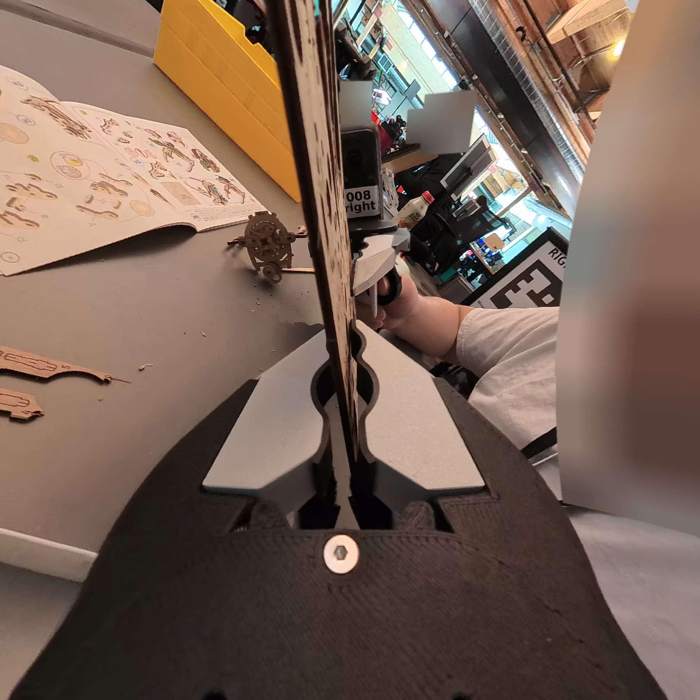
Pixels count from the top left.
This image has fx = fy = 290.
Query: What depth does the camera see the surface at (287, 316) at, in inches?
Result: 11.5 in
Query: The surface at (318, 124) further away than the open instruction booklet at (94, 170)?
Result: no
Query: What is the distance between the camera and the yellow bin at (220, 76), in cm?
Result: 41.0 cm
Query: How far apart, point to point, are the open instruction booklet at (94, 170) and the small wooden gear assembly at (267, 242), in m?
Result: 0.126 m
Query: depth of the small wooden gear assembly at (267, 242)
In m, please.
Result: 0.279 m
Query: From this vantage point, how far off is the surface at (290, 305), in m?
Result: 0.308 m
